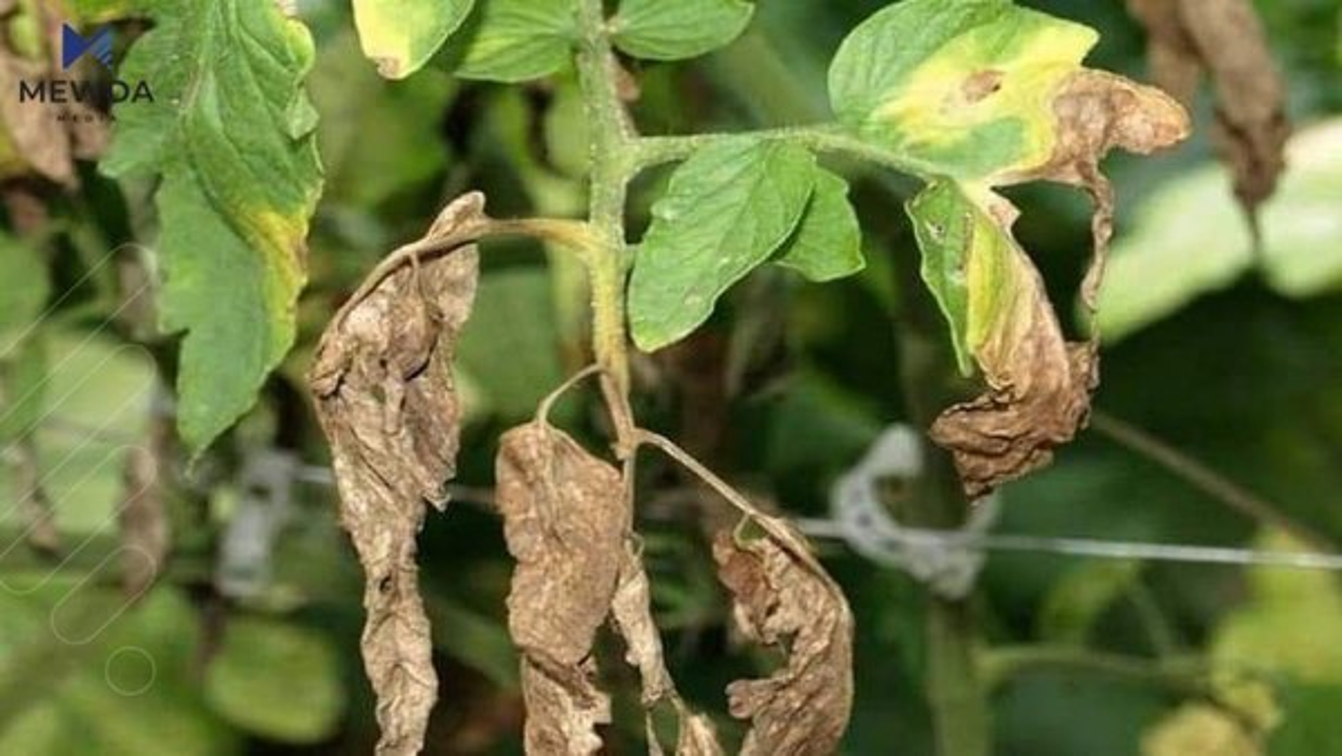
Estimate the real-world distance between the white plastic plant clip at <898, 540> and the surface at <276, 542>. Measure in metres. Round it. Approximately 0.11 m
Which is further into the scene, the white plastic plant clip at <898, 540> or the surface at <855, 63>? The white plastic plant clip at <898, 540>
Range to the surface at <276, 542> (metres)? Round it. Approximately 0.69 m
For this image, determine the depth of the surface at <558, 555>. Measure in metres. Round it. Approximately 0.42 m
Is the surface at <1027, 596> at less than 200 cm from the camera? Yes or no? Yes
